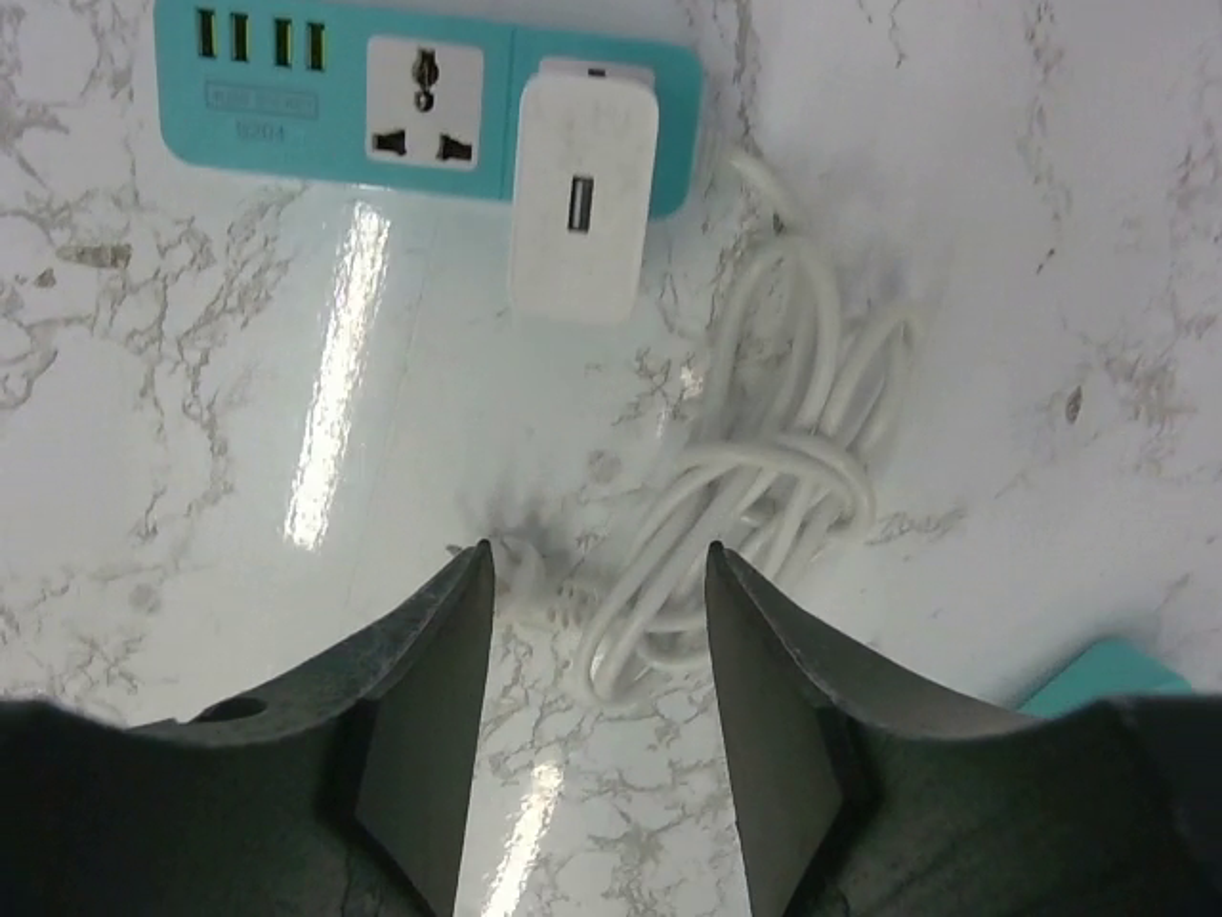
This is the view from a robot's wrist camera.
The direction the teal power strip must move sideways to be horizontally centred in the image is right.
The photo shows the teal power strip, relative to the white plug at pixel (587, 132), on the left.
